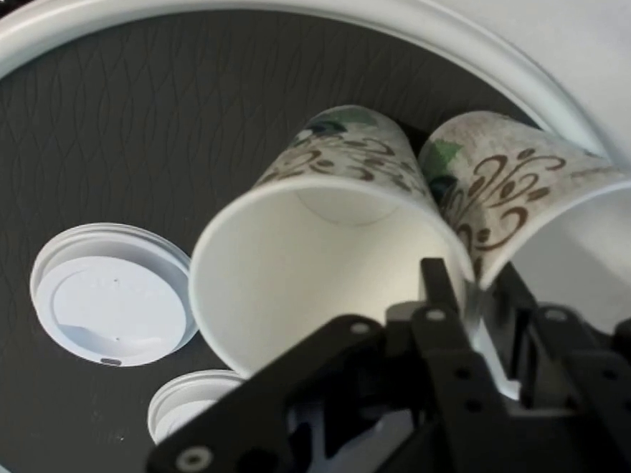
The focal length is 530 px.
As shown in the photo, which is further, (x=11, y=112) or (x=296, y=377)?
(x=11, y=112)

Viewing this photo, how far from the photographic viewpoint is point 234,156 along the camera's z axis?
0.266 metres

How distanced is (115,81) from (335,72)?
9.9 centimetres

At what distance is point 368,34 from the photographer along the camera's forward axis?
0.230 m

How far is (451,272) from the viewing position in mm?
159

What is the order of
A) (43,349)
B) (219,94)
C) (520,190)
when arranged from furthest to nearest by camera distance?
1. (43,349)
2. (219,94)
3. (520,190)

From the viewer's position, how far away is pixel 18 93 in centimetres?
25.5

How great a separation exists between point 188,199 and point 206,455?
20.7cm

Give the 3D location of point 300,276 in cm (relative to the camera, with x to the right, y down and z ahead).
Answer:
(-0.6, 1.7, 22.1)

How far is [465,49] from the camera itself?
22.4cm

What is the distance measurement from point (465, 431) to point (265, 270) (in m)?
0.134

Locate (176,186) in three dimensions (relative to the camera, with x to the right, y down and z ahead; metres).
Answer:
(-0.070, -0.025, 0.276)

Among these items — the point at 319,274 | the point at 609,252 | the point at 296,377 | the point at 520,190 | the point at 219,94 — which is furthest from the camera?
the point at 219,94

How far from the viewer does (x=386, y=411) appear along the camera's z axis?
123 mm

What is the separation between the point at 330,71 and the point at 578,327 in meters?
0.166

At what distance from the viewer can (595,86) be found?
10.29 inches

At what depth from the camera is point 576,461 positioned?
0.081 meters

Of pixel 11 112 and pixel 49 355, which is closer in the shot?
pixel 11 112

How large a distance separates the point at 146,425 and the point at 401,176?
28.7 cm

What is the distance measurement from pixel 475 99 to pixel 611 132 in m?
0.092

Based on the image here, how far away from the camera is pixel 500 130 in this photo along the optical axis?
0.209 m

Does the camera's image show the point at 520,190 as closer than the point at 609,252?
Yes

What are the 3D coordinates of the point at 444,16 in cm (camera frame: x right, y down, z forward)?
(5.5, -9.4, 22.0)
